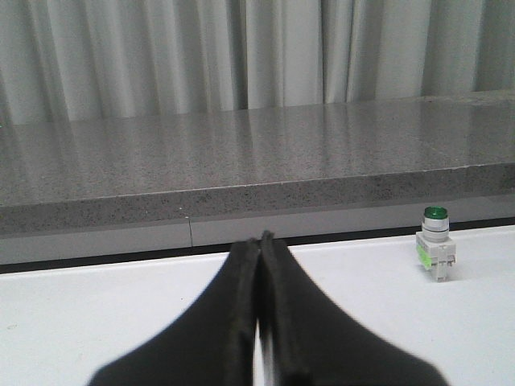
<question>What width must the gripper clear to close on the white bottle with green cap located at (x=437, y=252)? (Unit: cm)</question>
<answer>About 3.9 centimetres.</answer>
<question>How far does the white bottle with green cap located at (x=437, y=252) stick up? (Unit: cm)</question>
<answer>About 8.1 centimetres.</answer>
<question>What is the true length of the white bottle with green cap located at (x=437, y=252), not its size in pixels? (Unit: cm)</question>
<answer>About 8.4 centimetres.</answer>
